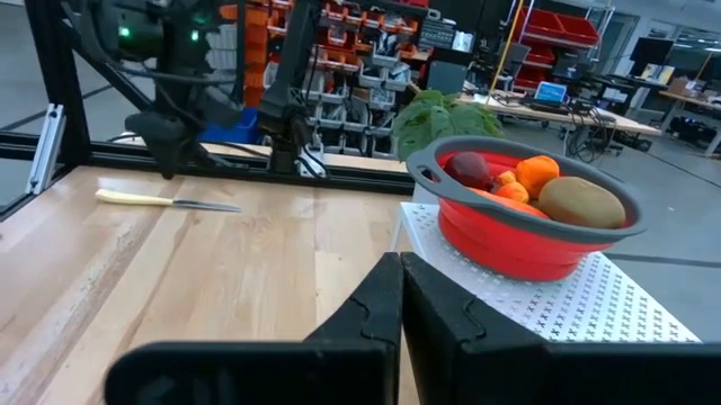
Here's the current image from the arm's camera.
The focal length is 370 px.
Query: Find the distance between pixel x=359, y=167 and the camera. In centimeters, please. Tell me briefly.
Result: Judging by eye, pixel x=359, y=167 is 80.2 centimetres from the camera.
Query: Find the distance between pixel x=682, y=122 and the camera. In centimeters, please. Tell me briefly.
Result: Judging by eye, pixel x=682, y=122 is 495.4 centimetres from the camera.
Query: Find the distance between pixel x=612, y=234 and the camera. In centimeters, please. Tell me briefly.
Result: Judging by eye, pixel x=612, y=234 is 26.2 centimetres from the camera.
